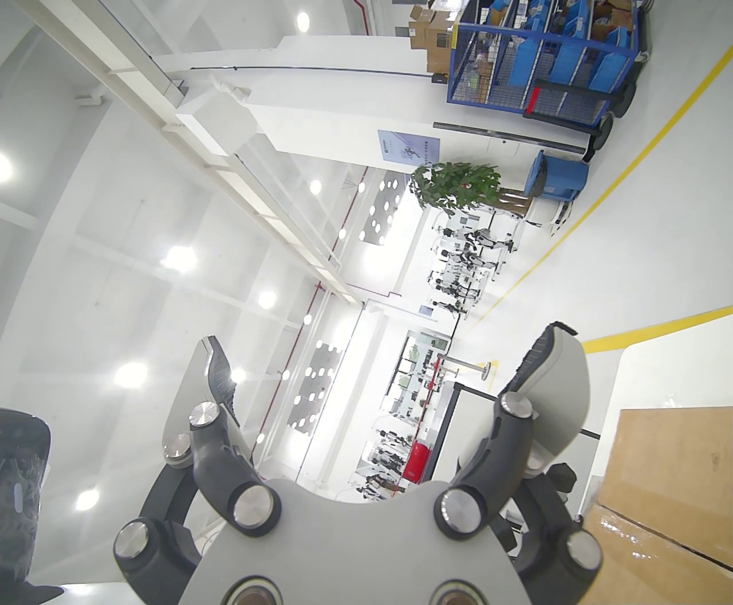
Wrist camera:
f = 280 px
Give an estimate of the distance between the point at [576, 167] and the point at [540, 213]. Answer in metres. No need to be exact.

Estimated: 0.59 metres.

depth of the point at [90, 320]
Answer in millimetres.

Somewhere near 4080 millimetres.

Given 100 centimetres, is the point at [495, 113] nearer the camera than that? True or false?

false

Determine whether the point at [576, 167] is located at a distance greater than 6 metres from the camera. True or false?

false

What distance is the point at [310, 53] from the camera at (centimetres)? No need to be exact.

396 centimetres, roughly.

